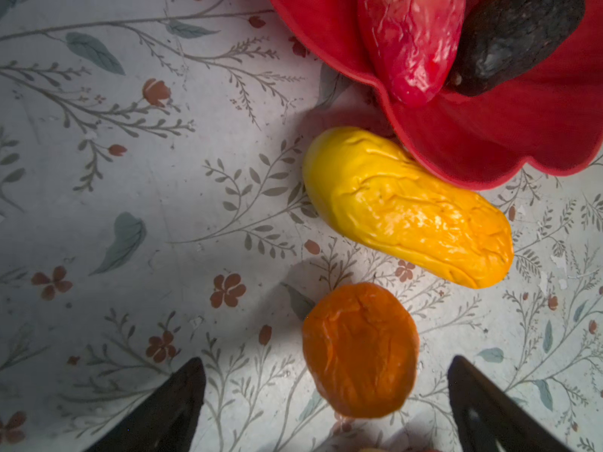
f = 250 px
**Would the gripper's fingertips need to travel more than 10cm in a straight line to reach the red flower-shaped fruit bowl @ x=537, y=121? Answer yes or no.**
yes

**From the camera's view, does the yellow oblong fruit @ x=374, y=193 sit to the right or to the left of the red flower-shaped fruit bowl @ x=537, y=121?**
left

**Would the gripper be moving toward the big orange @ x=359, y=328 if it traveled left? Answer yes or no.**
no

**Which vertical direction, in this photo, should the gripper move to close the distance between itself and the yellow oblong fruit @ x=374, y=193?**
up

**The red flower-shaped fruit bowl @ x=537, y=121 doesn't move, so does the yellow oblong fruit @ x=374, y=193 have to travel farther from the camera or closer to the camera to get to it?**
farther

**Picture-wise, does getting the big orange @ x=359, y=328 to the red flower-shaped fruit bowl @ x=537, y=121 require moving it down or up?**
up

